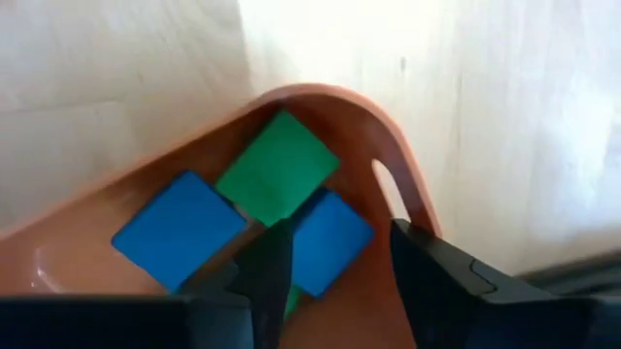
1. How much jaw opening does the green block at [285, 164] require? Round it.
4 cm
